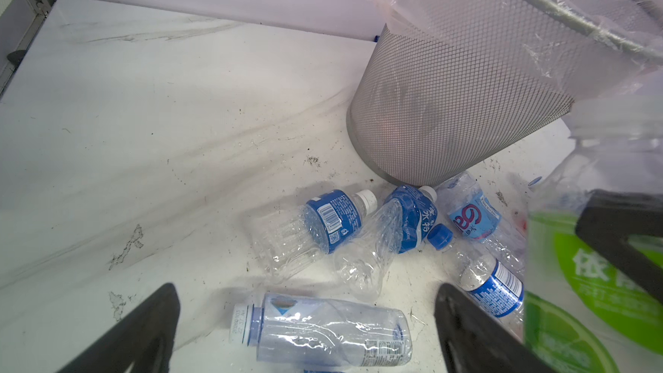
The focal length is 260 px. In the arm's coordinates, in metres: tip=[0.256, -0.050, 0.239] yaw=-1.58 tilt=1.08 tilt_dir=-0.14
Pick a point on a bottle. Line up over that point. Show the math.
Bottle: at (305, 331)
Going straight down, the gripper lands at: (260, 326)
Offset right in the picture ≈ 0.044 m
Offset up in the picture ≈ -0.004 m
Picture right, in the arm's axes = (cos(yaw), sin(yaw)) = (cos(-1.58), sin(-1.58)) = (-0.009, -1.000)
Picture up, in the arm's axes = (-sin(yaw), cos(yaw)) = (1.000, -0.009)
Move = offset right × picture right + offset up × picture up = 0.044 × (-0.009, -1.000) + (-0.004) × (1.000, -0.009) = (-0.004, -0.044) m
New position = tip + move = (0.256, -0.050) + (-0.004, -0.044) = (0.252, -0.094) m
Distance to move = √((-0.004)² + (-0.044)²) = 0.044 m
Lined up before moving (within 0.02 m)? 0.044 ≥ 0.02, so no
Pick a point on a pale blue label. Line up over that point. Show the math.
Pale blue label: at (476, 218)
Going straight down, the gripper lands at: (260, 326)
Offset right in the picture ≈ 0.290 m
Offset up in the picture ≈ 0.120 m
Picture right, in the arm's axes = (cos(yaw), sin(yaw)) = (cos(-1.58), sin(-1.58)) = (-0.009, -1.000)
Picture up, in the arm's axes = (-sin(yaw), cos(yaw)) = (1.000, -0.009)
Move = offset right × picture right + offset up × picture up = 0.290 × (-0.009, -1.000) + 0.120 × (1.000, -0.009) = (0.117, -0.291) m
New position = tip + move = (0.256, -0.050) + (0.117, -0.291) = (0.373, -0.341) m
Distance to move = √(0.117² + (-0.291)²) = 0.314 m
Lined up before moving (within 0.02 m)? 0.314 ≥ 0.02, so no
